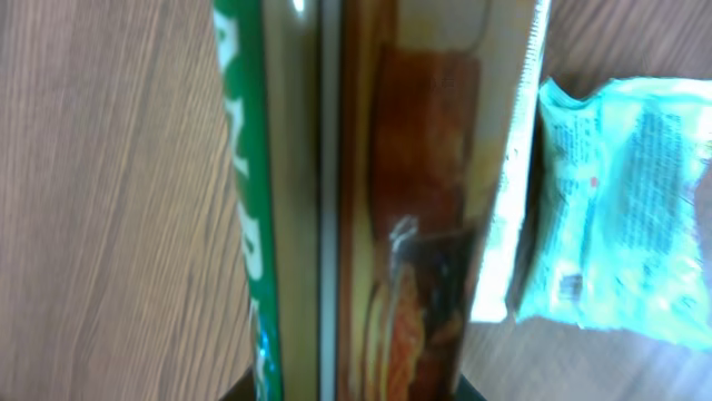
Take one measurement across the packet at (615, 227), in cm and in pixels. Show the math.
Physical size ≈ 11.9 cm
Edge pixels: (615, 80), (615, 328)
Size in pixels = 328 - 80 = 248 px
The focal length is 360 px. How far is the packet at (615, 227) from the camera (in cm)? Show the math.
Distance = focal length * physical size / size in pixels = 360 * 11.9 / 248 = 17.3 cm
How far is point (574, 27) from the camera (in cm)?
18.4
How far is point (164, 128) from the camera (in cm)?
28.0
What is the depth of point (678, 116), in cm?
15.5
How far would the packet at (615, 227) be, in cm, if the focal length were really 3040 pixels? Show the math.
Distance = focal length * physical size / size in pixels = 3040 * 11.9 / 248 = 145.9 cm
